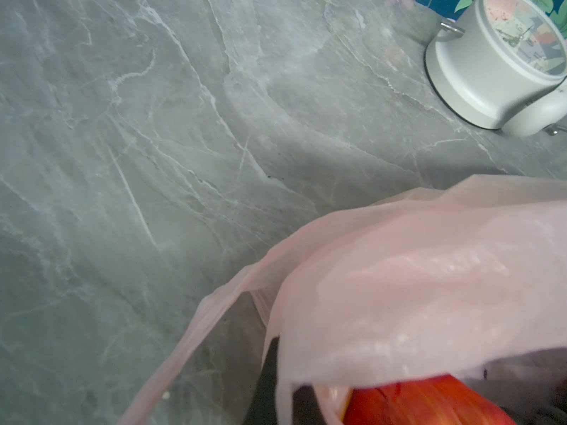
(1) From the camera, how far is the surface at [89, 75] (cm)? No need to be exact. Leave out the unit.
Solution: 15
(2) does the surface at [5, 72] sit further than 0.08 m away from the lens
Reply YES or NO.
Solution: YES
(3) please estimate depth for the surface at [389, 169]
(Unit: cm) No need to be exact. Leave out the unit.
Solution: 19
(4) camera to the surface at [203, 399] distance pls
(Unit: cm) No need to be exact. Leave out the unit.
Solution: 12
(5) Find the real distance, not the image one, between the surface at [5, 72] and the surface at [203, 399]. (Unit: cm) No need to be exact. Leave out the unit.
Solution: 21
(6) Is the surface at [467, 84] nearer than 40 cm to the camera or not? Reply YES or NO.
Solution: YES
